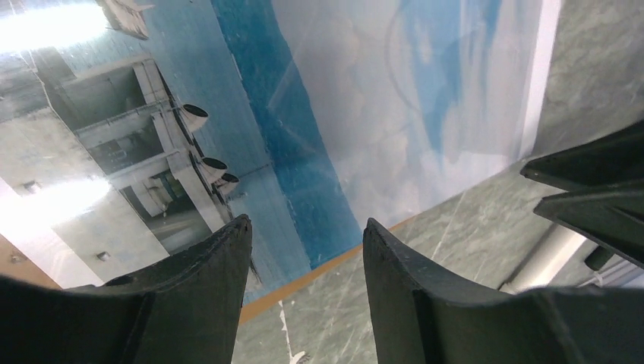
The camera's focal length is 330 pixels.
the spot at 267,312 z distance from camera - 8.6 inches
the spot at 536,87 distance from the spot at 355,143 - 5.4 inches
range the spot at 34,29 to the spot at 92,245 - 3.4 inches
Euclidean the spot at 508,155–the spot at 267,312 - 8.1 inches
depth to the spot at 536,87 - 8.5 inches
depth at the spot at 355,143 - 7.0 inches
